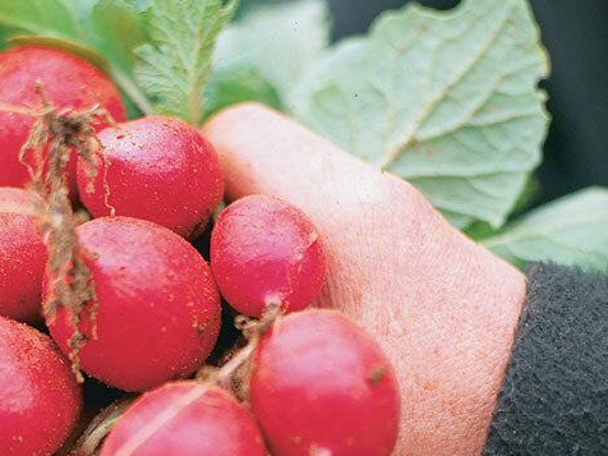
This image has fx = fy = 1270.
Guess how far the bunch of radishes is from the lens.
22.5 centimetres.
Distance, the green leaf at 440,100 to the bunch of radishes at 96,332?
12.4 centimetres.
